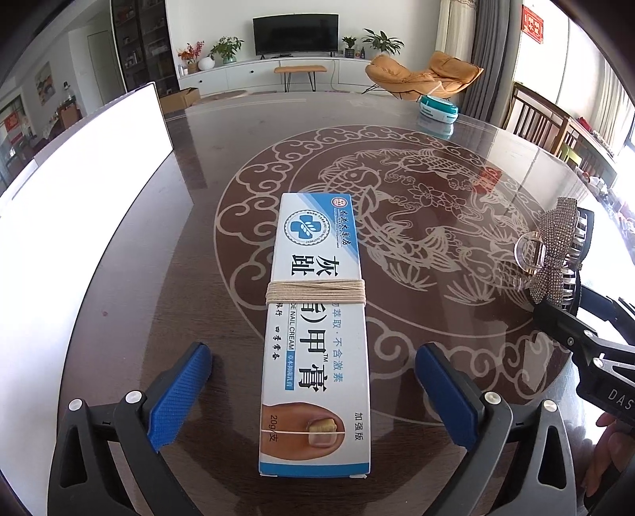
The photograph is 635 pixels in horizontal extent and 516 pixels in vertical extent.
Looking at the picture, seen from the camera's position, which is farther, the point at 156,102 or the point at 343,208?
the point at 156,102

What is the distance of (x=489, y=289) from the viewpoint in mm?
133

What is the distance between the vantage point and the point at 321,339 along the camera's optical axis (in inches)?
3.63

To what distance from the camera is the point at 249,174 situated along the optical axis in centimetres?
20.1

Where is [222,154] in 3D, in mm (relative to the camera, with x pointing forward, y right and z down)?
(227, -95, -128)

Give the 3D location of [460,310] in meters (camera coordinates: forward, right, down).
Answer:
(0.125, 0.090, 0.022)

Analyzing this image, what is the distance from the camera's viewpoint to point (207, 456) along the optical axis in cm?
8.3

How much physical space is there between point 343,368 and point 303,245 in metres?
0.058

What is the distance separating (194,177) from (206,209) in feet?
0.197

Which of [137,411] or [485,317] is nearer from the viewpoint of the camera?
[137,411]

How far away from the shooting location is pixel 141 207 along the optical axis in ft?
0.601

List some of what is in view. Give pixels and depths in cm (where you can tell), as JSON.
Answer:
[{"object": "dark table", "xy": [436, 238], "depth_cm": 15.7}, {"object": "white container wall", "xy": [79, 178]}, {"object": "long white-and-blue nail cream box", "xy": [317, 317], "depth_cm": 9.7}]

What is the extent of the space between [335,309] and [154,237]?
0.497 ft

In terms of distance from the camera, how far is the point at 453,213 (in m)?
0.174

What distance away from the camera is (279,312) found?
9.8 centimetres

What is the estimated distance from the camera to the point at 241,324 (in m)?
0.123

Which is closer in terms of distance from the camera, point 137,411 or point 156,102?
point 137,411

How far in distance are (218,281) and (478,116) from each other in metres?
2.768
